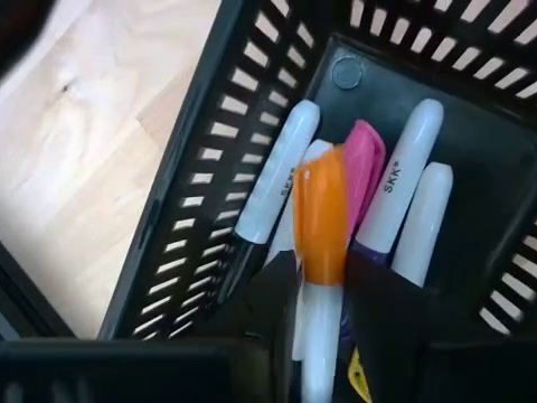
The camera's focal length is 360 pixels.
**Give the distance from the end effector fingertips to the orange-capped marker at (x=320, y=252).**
13 mm.

